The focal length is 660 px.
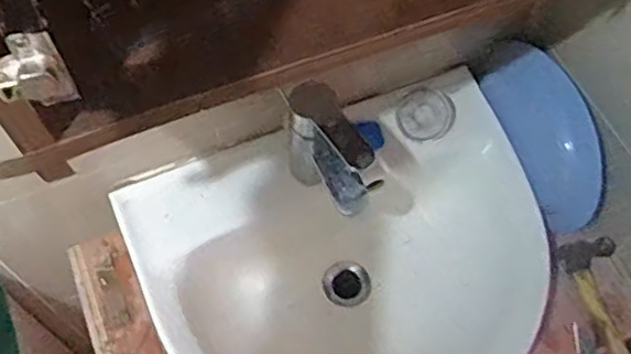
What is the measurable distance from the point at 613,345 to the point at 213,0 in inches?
22.53

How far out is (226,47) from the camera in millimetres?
552

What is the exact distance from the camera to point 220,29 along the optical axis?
54.7 centimetres

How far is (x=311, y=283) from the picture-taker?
2.799 feet

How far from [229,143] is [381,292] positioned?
0.872 feet

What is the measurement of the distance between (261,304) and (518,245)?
1.037 feet

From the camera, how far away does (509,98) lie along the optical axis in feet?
2.650

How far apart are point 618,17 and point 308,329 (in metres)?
0.488

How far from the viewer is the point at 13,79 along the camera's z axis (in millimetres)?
384

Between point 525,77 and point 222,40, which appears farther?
point 525,77

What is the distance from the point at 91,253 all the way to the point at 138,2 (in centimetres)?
42.3

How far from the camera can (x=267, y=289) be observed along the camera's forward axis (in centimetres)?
83.7

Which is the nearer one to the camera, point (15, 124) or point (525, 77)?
point (15, 124)

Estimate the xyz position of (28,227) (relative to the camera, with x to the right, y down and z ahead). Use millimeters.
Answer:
(-386, 68, 895)

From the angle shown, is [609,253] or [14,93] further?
[609,253]

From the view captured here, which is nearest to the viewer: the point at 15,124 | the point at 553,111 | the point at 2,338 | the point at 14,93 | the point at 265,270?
the point at 2,338

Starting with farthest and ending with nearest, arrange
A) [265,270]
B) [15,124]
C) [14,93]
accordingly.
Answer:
[265,270] > [15,124] > [14,93]

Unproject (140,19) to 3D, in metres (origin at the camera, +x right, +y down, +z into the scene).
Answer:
(-0.140, -0.126, 0.531)

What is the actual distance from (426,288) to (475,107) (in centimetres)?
23.4

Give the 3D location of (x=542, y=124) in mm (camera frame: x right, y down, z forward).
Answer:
(267, -62, 780)

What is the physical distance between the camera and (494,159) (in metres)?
0.817

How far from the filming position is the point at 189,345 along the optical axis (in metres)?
0.713

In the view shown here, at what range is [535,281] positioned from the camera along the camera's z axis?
0.751 meters
